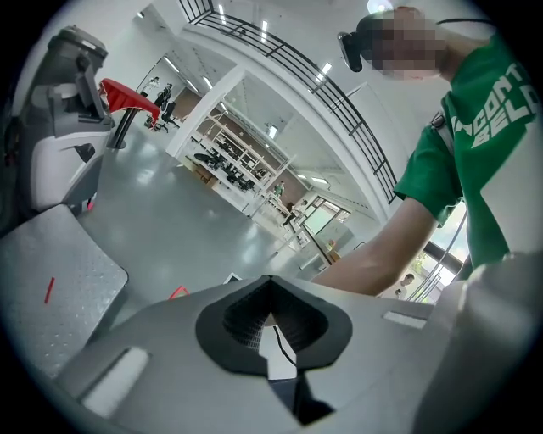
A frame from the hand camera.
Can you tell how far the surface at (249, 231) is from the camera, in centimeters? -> approximately 245.5 cm
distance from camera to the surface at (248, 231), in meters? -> approximately 2.403 m
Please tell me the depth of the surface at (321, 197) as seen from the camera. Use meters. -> approximately 6.283 m
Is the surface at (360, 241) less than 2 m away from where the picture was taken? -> no
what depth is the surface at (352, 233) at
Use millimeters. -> approximately 3818 mm
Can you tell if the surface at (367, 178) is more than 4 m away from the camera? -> no
